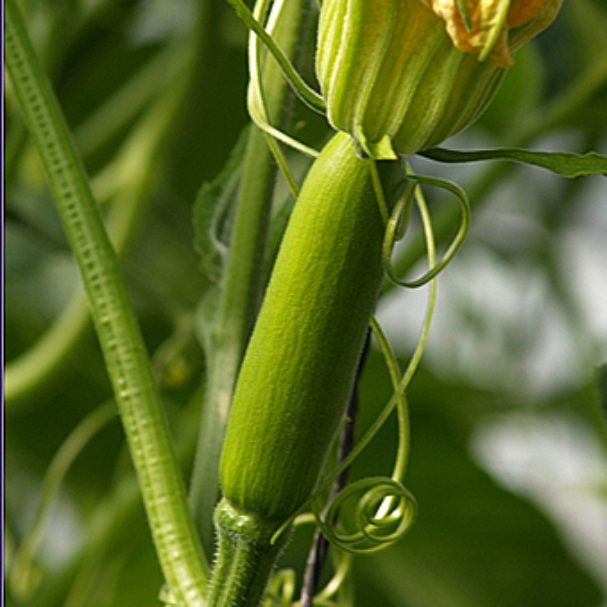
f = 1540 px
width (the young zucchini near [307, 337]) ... 2.8 centimetres
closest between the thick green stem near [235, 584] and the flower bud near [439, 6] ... the flower bud
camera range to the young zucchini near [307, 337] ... 40.4 centimetres
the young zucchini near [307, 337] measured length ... 10.3 centimetres
